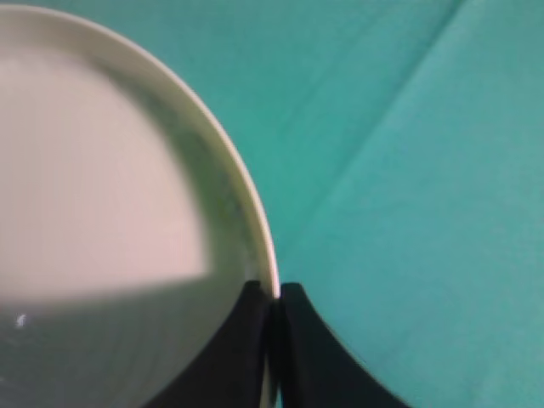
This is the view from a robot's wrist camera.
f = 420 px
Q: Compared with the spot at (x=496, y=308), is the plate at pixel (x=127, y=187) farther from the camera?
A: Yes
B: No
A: B
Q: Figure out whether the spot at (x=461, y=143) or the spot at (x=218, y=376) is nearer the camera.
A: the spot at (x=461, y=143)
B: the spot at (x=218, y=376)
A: B
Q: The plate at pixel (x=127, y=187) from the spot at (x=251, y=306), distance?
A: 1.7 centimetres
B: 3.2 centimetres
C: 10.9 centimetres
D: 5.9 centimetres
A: D
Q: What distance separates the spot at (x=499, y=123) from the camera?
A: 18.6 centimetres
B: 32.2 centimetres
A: A
